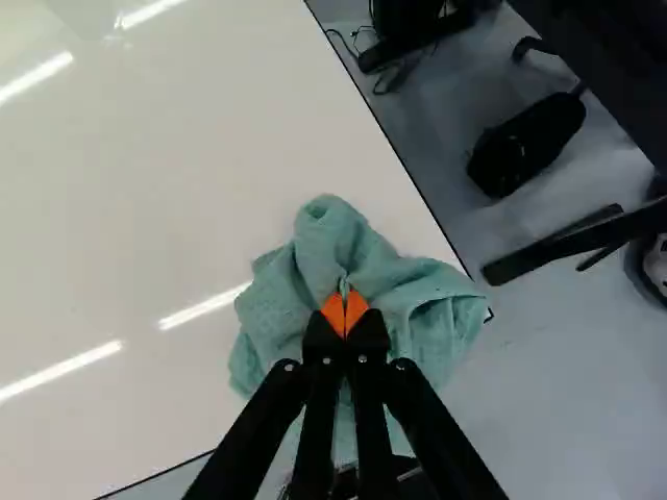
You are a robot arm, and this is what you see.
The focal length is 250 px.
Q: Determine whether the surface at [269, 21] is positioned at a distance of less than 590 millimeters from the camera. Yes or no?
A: Yes
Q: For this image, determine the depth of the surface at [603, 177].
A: Roughly 1003 millimeters
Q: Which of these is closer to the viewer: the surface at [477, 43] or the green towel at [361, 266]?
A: The green towel at [361, 266]
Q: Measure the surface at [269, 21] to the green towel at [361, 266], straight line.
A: Roughly 314 millimeters
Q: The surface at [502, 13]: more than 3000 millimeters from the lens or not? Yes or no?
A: No
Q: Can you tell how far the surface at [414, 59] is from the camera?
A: Roughly 1160 millimeters
